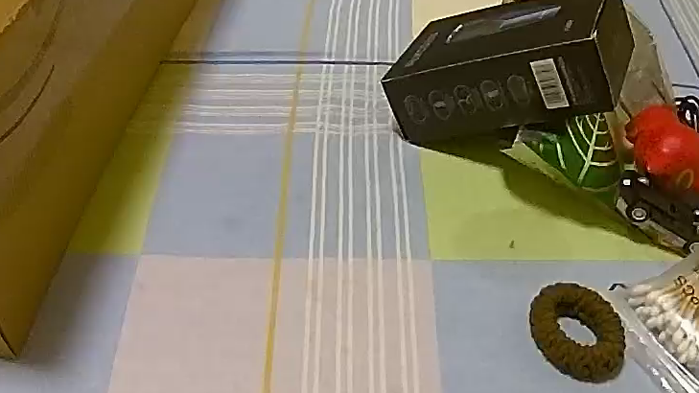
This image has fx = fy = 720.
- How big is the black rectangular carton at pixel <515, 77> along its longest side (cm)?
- 14.5 centimetres.
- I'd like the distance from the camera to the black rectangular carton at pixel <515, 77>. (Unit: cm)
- That's 35.6 centimetres.
